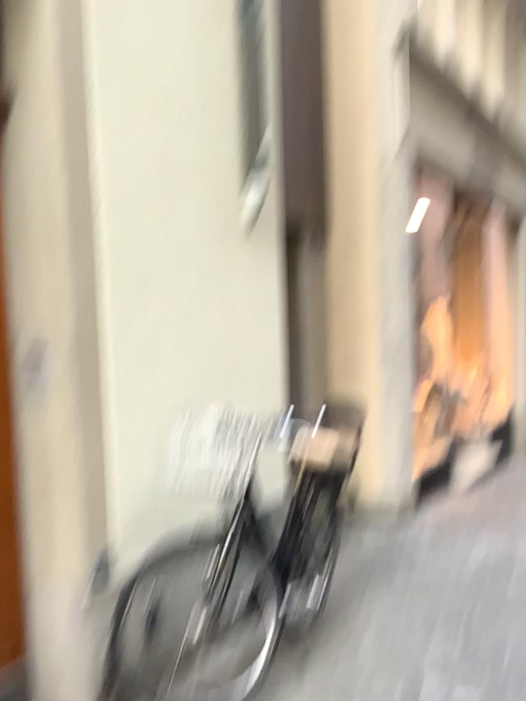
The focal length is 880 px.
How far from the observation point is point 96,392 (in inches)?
124

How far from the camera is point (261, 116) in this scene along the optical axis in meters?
4.55

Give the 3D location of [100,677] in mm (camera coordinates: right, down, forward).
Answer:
(-594, 1194, 3158)

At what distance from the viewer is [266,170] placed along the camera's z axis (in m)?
4.62

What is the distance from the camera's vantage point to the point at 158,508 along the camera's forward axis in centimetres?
357

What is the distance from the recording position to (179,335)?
3.76 m

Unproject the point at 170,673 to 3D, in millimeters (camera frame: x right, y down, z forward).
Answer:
(-392, 1372, 3675)

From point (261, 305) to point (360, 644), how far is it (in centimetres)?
176

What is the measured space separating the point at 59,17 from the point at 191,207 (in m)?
1.06

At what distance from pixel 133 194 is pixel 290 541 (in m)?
1.90

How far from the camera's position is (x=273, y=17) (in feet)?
15.4

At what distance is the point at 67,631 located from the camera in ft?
10.1

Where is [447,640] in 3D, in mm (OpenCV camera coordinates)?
(856, 1346, 4025)

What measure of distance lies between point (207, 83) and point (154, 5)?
505mm

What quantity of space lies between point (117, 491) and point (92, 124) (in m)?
1.33

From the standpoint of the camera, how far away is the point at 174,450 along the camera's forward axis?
3577mm

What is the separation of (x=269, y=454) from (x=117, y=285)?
1.54 metres

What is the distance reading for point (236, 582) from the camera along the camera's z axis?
4323 mm
